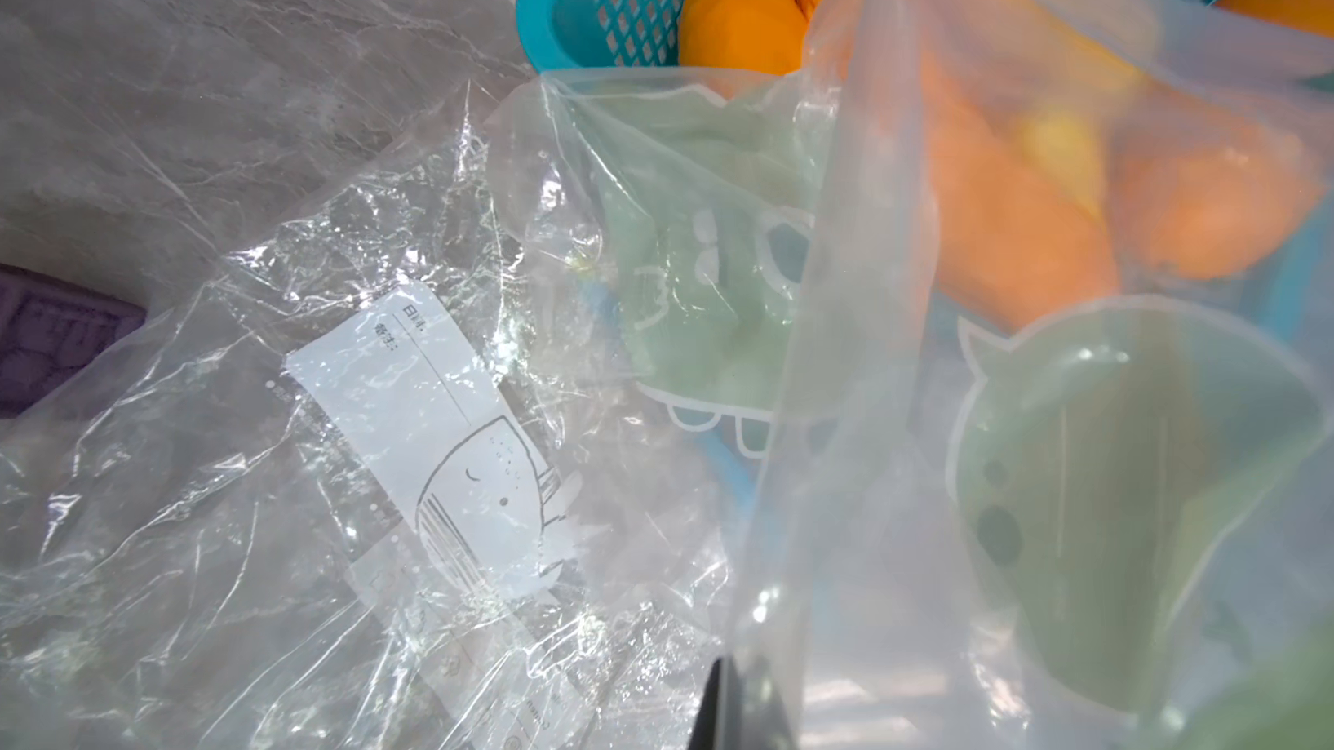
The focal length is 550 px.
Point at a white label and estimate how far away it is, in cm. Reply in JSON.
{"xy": [399, 382], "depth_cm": 28.4}
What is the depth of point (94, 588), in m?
0.257
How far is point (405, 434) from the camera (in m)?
0.282
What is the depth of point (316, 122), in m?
0.294
